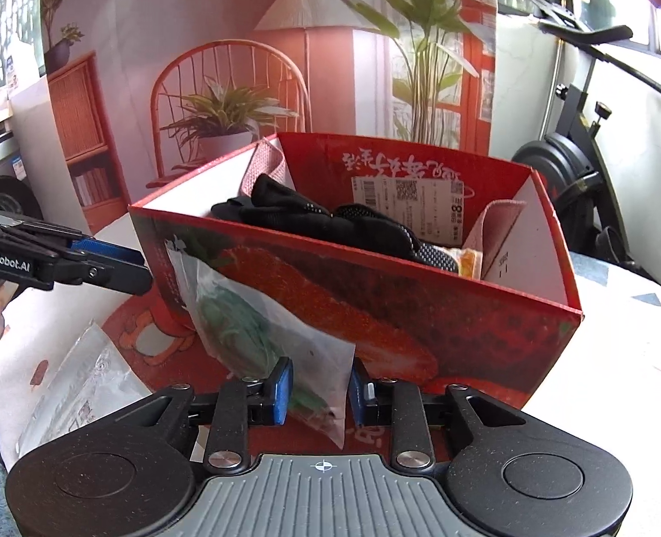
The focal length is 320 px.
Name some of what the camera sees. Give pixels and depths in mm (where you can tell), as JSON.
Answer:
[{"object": "red cardboard box", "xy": [463, 316], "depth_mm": 135}, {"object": "flat clear plastic packet", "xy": [78, 389]}]

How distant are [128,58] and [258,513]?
92.8 centimetres

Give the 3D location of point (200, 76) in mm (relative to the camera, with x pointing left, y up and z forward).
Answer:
(310, 478, 636)

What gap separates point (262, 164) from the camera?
0.351m

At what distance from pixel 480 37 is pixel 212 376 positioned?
0.927 m

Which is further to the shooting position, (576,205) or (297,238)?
(576,205)

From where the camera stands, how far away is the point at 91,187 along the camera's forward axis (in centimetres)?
74.5

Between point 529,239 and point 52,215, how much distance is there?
1574mm

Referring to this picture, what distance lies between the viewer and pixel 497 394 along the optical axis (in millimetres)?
150

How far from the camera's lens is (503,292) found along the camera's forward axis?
0.119 m

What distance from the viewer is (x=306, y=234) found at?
271mm

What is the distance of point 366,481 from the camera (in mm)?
48

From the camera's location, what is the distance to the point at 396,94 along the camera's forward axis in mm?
705

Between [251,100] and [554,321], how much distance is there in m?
0.783

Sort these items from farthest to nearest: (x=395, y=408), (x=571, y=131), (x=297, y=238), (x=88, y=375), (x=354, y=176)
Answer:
(x=571, y=131), (x=354, y=176), (x=88, y=375), (x=297, y=238), (x=395, y=408)

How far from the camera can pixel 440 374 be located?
16.1 centimetres

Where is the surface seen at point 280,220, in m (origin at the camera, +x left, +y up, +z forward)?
(0.044, 0.043, 0.276)

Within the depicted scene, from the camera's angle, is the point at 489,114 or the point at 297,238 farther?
the point at 489,114
